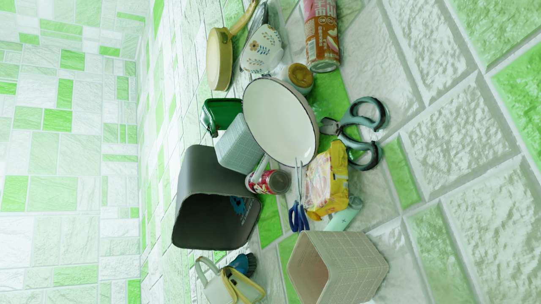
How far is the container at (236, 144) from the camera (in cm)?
91.9
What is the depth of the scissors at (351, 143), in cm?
63.8
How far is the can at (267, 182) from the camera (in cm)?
86.1
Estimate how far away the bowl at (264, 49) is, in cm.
86.4
